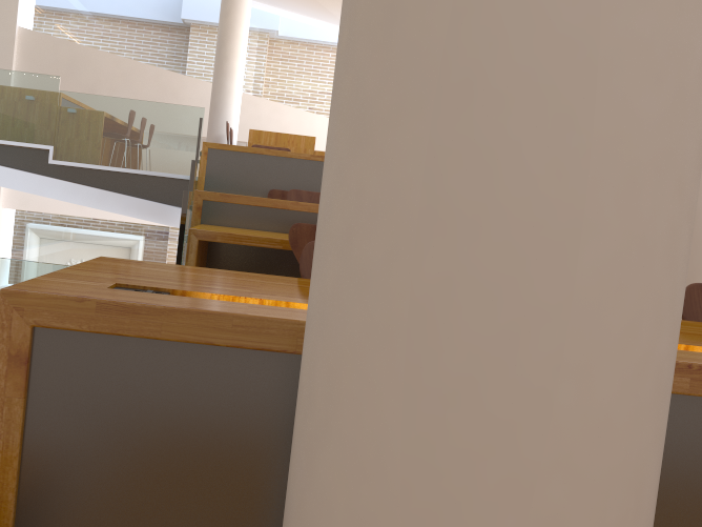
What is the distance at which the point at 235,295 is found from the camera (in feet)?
5.18

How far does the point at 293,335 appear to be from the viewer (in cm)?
134

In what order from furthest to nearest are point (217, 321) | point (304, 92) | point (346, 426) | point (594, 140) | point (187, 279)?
point (304, 92) > point (187, 279) > point (217, 321) > point (346, 426) > point (594, 140)

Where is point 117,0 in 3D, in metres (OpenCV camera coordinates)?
(-3.71, -4.17, 14.68)

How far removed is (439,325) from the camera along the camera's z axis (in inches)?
36.1

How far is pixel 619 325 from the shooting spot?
0.93 metres

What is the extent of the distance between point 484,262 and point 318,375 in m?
0.24

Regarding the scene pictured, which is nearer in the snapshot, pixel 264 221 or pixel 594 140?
pixel 594 140

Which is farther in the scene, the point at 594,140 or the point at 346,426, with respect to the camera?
the point at 346,426

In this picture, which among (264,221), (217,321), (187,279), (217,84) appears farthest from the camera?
(217,84)

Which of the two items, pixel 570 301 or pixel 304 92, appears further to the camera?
pixel 304 92

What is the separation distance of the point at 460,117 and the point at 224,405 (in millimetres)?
633

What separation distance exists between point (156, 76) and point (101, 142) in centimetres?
466

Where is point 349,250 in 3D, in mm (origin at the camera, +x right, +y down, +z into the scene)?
(-2, -13, 986)

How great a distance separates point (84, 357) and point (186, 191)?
8.78ft

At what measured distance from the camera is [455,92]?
91 cm

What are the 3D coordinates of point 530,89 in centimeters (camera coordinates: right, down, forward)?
(17, -16, 89)

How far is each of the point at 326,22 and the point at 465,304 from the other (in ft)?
47.9

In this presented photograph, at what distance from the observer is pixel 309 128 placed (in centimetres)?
1482

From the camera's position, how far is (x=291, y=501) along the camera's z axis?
42.1 inches

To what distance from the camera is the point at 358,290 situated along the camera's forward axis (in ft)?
3.18

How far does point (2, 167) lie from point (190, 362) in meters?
9.61

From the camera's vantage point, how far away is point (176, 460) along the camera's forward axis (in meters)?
1.35
